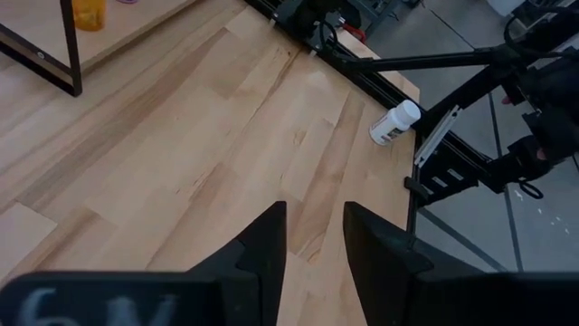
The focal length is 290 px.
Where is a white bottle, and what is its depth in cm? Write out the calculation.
Location: (403, 116)
Edge pixels: (374, 141), (416, 105)
Apparent size = √((416 - 374)² + (141 - 105)²) = 55 px
Real size ≈ 10.3 cm
Distance = focal length × real size / apparent size = 290 × 10.3 / 55 = 54.3 cm
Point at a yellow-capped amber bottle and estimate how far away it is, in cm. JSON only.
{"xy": [89, 18], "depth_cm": 33.9}
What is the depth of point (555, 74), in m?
0.509
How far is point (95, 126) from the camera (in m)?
0.347
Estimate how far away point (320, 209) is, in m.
0.453
